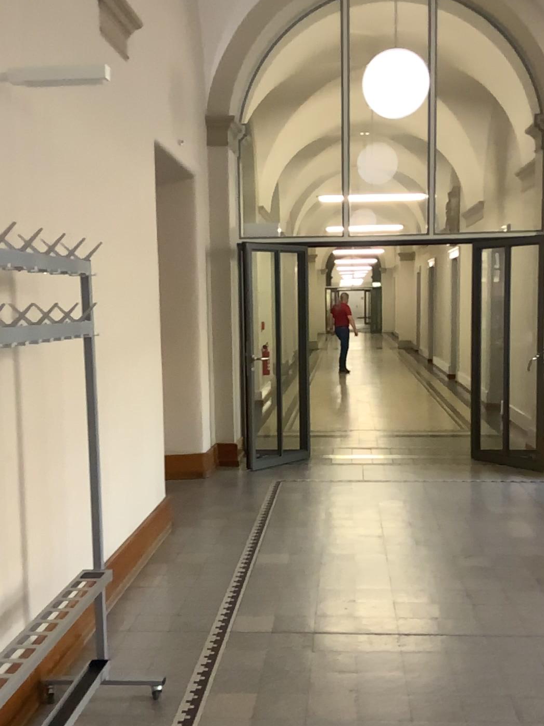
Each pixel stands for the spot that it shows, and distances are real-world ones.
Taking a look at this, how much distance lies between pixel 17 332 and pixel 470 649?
2.42 metres

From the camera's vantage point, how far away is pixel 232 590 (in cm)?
445

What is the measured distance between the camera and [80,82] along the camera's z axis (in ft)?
10.4

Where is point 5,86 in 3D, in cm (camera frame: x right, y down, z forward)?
(-96, -100, 302)

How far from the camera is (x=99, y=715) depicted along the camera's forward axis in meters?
3.12

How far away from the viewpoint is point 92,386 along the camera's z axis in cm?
383

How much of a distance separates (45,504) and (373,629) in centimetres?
164

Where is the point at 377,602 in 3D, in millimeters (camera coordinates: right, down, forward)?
(543, 1233, 4244)

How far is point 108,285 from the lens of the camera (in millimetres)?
4500

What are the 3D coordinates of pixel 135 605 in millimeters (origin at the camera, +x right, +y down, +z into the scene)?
(-703, 1247, 4250)

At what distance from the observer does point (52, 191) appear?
3630 millimetres

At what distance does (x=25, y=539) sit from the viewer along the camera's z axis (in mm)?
3244

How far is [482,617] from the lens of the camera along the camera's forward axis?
3.99 metres

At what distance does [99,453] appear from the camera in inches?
170
